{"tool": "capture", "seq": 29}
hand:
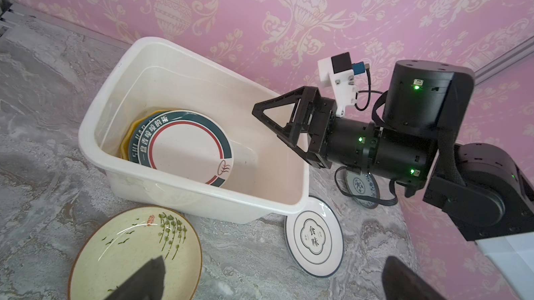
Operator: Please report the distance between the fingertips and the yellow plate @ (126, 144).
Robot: 0.409 metres
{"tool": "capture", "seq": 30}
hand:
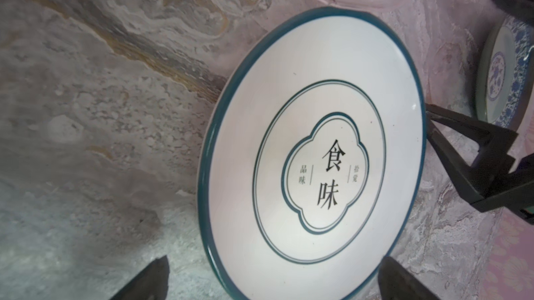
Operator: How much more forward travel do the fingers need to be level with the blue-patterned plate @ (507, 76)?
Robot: 0.231 metres
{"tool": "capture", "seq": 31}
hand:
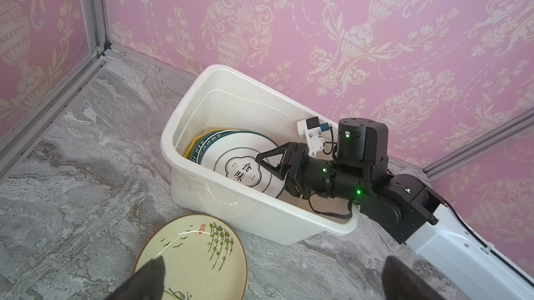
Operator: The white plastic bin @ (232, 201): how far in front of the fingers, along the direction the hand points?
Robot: 0.219 metres
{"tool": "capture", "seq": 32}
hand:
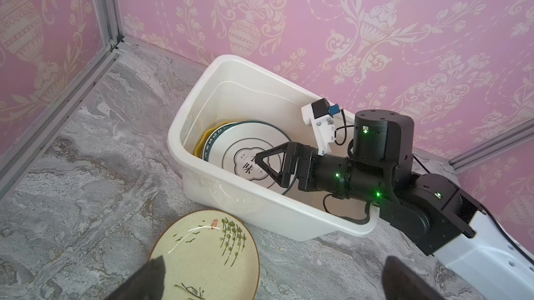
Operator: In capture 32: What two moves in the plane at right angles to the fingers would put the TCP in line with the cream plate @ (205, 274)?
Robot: left 0.111 metres; down 0.269 metres
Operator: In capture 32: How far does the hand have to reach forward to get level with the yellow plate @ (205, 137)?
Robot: 0.354 metres
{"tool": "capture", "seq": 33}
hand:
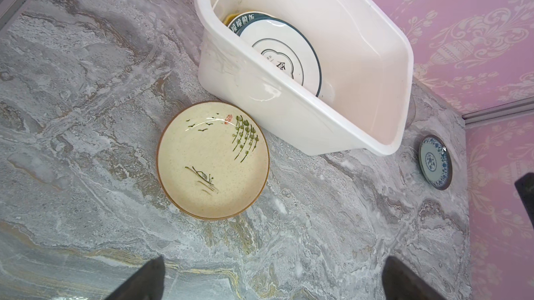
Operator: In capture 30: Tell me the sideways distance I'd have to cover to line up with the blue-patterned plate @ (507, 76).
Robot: right 0.308 metres
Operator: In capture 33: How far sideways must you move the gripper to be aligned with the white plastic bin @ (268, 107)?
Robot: left 0.004 metres
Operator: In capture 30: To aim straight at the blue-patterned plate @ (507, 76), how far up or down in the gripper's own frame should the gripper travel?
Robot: up 0.027 metres
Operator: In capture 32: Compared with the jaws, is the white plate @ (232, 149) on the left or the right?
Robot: left
